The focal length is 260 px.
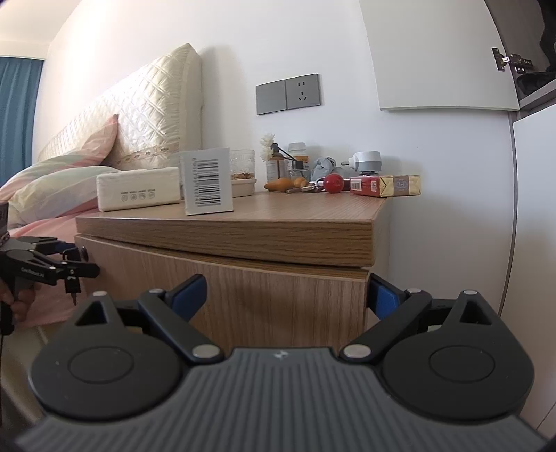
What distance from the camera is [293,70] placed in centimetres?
58.8

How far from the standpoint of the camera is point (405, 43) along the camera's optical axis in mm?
443

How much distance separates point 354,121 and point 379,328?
563 mm

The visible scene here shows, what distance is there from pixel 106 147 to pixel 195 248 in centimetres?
74.5

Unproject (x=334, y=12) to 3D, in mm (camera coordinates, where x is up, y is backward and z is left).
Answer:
(531, -511, -135)

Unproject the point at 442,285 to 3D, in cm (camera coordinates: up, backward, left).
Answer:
(-16.7, -51.5, -38.2)

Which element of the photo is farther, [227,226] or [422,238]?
[422,238]

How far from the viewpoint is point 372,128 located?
1.762 feet

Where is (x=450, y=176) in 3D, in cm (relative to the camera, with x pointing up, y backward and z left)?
(8.7, -47.8, -37.1)

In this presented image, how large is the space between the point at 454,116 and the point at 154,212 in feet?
1.956

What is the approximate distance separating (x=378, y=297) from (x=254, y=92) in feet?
2.175

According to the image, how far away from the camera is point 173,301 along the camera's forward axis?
91mm

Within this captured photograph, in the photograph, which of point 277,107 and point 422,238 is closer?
point 422,238

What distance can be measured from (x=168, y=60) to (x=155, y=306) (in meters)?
0.796

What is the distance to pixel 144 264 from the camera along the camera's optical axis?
7.22 inches

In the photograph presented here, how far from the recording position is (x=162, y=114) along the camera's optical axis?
621mm

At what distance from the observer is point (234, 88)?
664mm

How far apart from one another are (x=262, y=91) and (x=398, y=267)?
561mm

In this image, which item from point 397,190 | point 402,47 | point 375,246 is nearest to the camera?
point 375,246

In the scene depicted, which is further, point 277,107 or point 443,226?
point 277,107

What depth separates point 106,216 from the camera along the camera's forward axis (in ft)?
0.819

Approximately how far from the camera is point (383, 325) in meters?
0.066

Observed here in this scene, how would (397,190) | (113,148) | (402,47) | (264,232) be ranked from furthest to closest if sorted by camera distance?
(113,148) → (402,47) → (397,190) → (264,232)
